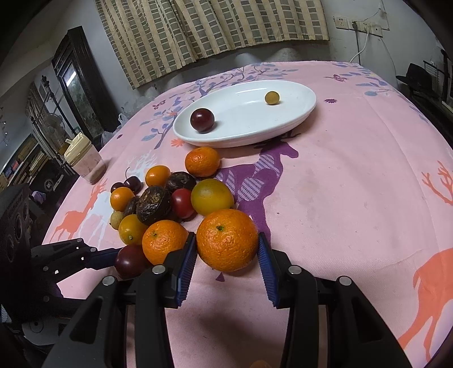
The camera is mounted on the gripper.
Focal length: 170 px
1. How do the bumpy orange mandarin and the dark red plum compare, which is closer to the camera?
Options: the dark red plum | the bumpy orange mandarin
the bumpy orange mandarin
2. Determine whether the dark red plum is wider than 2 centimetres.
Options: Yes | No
Yes
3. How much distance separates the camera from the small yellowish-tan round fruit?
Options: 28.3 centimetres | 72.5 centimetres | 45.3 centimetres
28.3 centimetres
